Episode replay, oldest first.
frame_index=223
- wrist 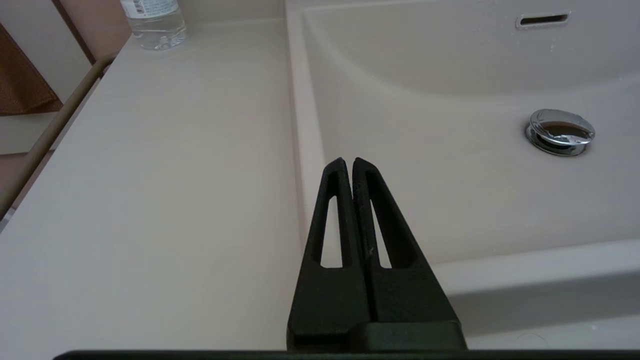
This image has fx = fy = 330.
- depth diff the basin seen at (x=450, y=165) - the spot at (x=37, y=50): -6.0 inches
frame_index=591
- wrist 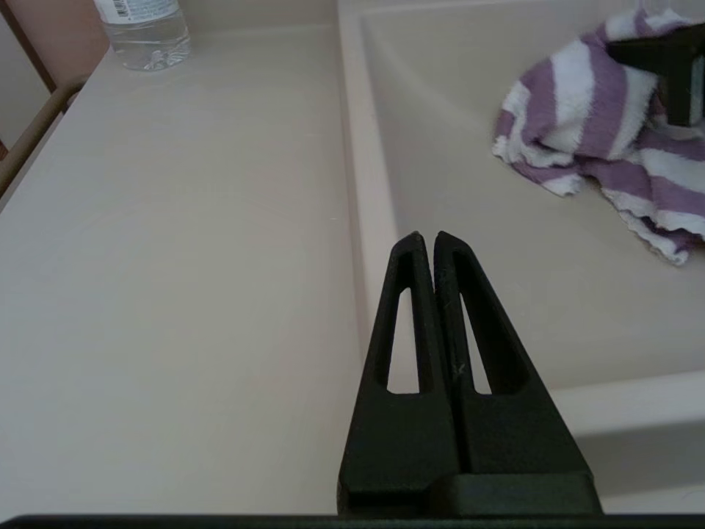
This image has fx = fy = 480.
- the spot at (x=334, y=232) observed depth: 11.6 inches
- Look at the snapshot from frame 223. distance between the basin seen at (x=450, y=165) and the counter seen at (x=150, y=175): 11.9 inches
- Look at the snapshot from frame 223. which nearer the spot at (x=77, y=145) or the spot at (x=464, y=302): The spot at (x=464, y=302)
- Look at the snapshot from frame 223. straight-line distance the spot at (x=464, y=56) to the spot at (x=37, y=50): 25.3 inches
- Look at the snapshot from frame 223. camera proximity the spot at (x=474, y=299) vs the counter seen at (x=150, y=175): The spot at (x=474, y=299)
